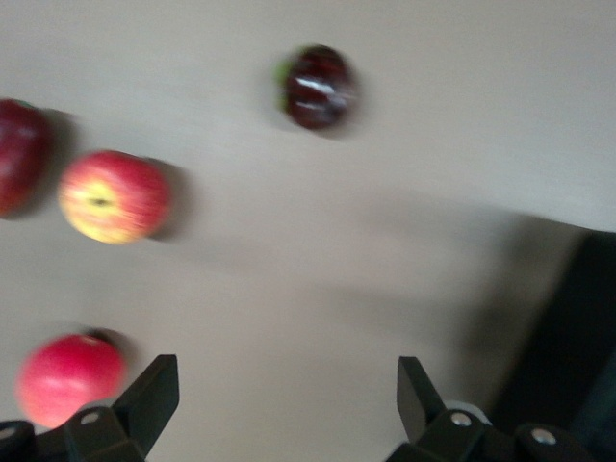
Input: Can you measure the pomegranate at (67, 380) to point (487, 377)? Use cm. Number only.
Output: 36.9
Input: Estimate, in the real 3D scene, the distance from the apple at (114, 195) to point (9, 254). Use cm. Number only.
Output: 17.4
Input: Which is closest to the camera between the pomegranate at (67, 380) and point (7, 259)?
Output: pomegranate at (67, 380)
